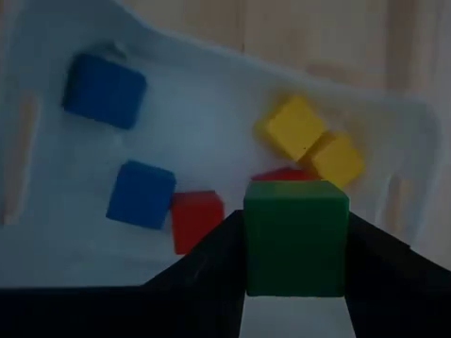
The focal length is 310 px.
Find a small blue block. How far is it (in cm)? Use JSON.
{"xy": [143, 187], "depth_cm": 16.5}
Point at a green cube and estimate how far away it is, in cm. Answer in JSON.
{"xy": [294, 210], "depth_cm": 8.2}
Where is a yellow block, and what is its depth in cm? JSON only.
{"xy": [292, 128], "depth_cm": 18.2}
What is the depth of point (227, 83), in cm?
19.9
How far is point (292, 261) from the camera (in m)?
0.086
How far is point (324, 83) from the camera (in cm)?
22.3
